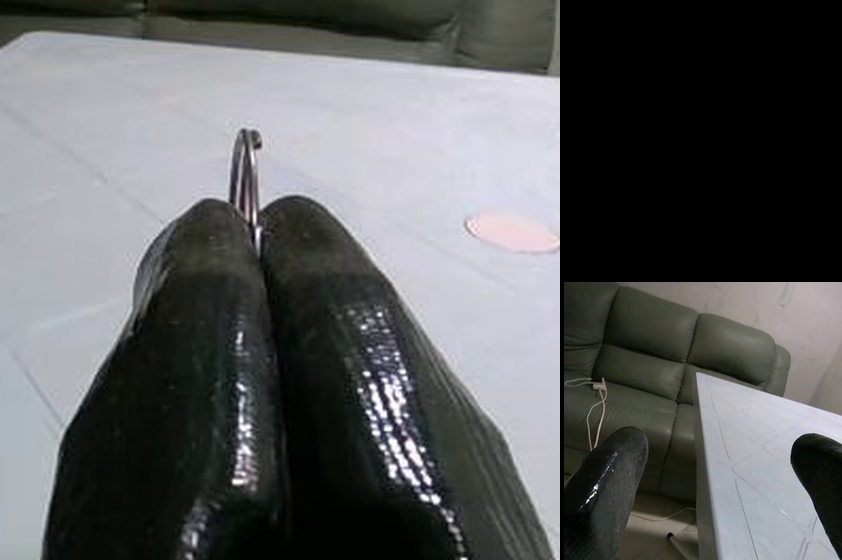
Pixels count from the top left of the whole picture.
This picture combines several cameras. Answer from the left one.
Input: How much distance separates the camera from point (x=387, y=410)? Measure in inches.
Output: 2.5 in or so.
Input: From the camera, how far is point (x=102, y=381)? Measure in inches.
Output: It's roughly 2.7 in from the lens.
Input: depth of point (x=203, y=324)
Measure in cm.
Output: About 6.7 cm from the camera.
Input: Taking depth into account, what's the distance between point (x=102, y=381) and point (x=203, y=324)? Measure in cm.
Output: Close to 0.9 cm.
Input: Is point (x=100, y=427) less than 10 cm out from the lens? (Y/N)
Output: Y
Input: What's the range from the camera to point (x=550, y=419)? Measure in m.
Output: 0.310 m from the camera.
